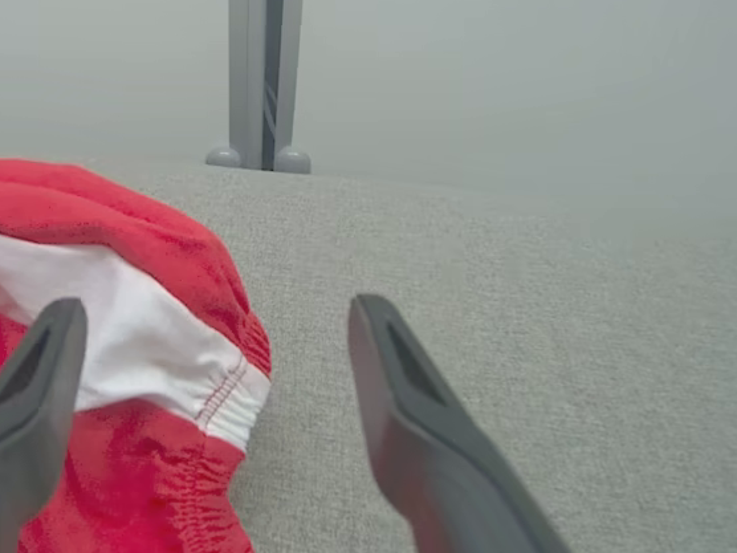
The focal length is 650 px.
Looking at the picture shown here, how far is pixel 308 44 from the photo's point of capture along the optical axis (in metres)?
0.635

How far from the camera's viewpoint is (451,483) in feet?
0.256

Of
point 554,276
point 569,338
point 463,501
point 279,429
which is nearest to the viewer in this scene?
point 463,501

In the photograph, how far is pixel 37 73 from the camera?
24.50 inches

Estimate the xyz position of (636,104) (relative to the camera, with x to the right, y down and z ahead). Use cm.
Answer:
(24.1, -16.0, 67.0)

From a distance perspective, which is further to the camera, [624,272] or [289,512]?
[624,272]

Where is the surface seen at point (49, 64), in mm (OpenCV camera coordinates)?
(-325, -221, 618)

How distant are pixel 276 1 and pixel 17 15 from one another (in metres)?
0.260

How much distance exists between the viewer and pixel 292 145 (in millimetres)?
699

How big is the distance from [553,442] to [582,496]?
22 millimetres

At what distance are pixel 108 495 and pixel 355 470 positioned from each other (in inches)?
3.36

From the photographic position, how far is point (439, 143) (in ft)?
2.287

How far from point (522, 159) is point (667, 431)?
1.588 feet

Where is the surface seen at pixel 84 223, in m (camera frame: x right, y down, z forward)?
(-0.067, -0.013, 0.145)

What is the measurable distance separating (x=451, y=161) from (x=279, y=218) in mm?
399

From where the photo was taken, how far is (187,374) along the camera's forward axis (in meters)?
0.155

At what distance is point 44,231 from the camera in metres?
0.143

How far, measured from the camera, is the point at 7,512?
2.65 inches

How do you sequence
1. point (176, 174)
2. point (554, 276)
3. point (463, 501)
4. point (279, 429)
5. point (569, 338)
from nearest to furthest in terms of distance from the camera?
point (463, 501), point (279, 429), point (569, 338), point (554, 276), point (176, 174)

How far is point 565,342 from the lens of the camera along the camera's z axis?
0.941 ft

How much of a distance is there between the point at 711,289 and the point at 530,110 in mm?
370

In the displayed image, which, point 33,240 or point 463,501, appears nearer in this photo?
point 463,501
